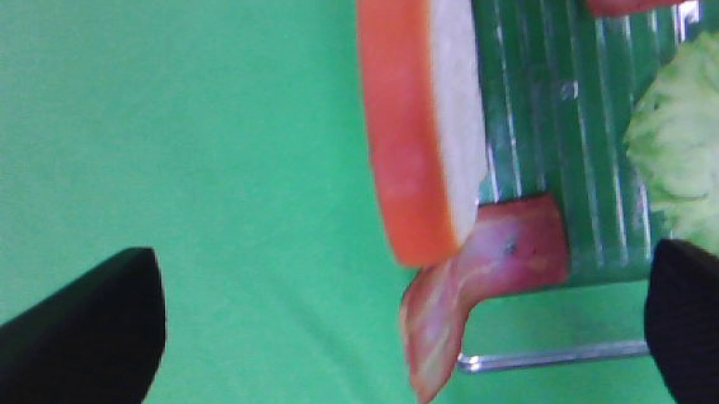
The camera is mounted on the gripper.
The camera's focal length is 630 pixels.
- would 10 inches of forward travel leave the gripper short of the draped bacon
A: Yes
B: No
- B: No
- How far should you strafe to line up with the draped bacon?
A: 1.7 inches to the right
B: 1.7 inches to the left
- A: 1.7 inches to the right
